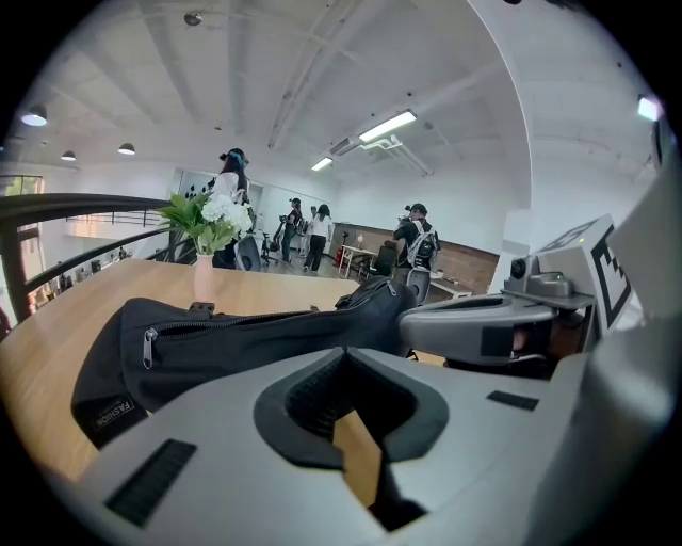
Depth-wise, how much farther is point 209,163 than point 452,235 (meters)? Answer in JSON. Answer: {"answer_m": 0.95}
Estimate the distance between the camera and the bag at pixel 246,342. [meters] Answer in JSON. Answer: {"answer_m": 0.13}
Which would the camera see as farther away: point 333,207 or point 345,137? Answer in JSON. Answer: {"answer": "point 333,207"}
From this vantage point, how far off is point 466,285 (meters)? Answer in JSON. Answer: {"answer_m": 2.29}
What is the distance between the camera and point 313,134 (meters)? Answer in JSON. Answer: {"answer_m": 3.37}
